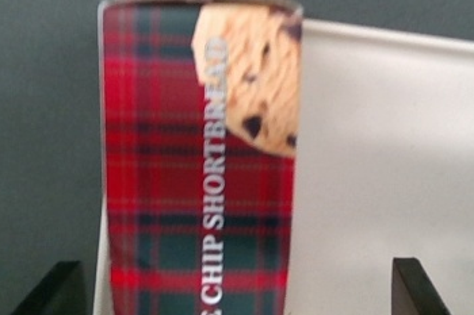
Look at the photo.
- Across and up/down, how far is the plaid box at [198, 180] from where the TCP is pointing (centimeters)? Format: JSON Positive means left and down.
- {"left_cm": 0.4, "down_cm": -4.3}
